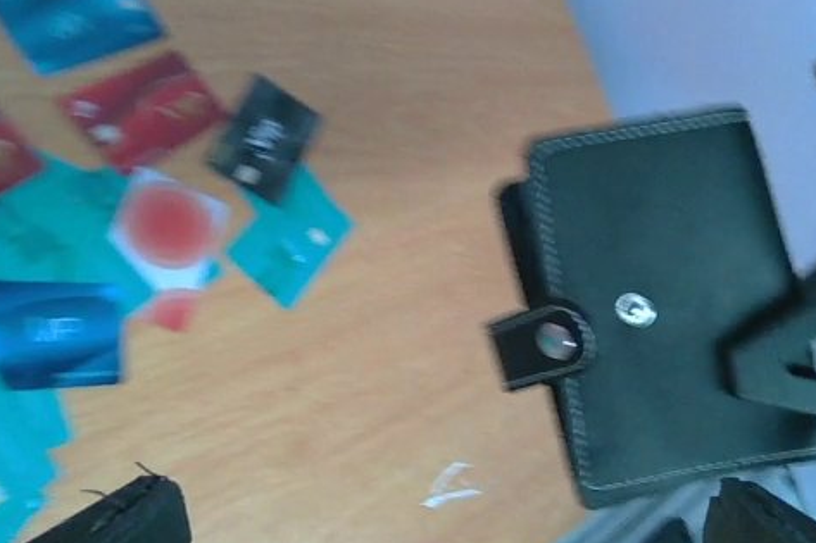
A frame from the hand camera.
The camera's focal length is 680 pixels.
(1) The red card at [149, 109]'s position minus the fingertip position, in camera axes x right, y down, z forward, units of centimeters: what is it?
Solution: (-17.4, -13.4, 30.3)
